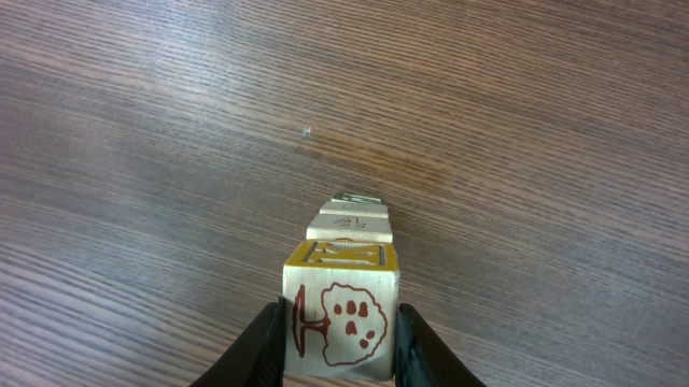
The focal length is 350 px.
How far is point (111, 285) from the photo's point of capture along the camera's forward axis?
234 mm

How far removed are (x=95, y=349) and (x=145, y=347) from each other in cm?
3.8

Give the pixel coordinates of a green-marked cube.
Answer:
(359, 198)

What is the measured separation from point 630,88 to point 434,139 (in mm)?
109

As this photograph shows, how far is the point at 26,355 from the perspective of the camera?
24.7 cm

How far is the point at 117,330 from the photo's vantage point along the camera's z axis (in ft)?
0.781

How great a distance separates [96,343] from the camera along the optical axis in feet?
0.791

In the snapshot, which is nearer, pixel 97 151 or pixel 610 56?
pixel 610 56

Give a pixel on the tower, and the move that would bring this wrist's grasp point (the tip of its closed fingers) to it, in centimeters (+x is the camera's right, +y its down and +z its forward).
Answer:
(347, 225), offset (0.2, -2.3, 3.6)

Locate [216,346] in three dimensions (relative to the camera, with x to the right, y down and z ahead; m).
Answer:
(-0.083, 0.104, 0.233)

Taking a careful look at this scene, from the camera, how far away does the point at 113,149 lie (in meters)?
0.222

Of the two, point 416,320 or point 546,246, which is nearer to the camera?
point 416,320

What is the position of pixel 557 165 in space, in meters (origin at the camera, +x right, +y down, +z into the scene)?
(0.124, -0.016, 0.198)

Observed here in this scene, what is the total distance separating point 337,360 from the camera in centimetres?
8.9

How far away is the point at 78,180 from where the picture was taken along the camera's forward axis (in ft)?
0.745

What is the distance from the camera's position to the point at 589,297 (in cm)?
20.6

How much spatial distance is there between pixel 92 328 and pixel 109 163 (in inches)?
4.58

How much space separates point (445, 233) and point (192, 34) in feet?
0.636

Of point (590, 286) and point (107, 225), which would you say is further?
point (107, 225)

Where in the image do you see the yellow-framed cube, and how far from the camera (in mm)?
(339, 306), 90 mm
